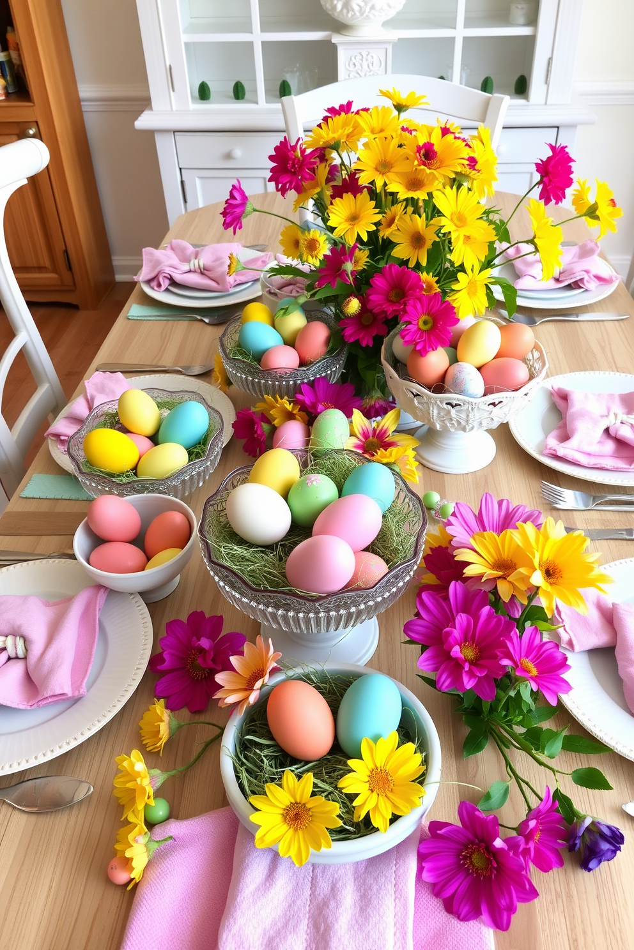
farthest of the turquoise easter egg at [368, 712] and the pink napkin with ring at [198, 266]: The pink napkin with ring
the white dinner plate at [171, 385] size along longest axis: 24 cm
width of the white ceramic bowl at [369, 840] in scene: 17 cm
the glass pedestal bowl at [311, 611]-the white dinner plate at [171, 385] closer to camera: The glass pedestal bowl
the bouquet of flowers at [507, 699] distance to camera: 88 cm
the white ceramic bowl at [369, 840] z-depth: 77 cm
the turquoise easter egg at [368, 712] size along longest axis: 7 cm
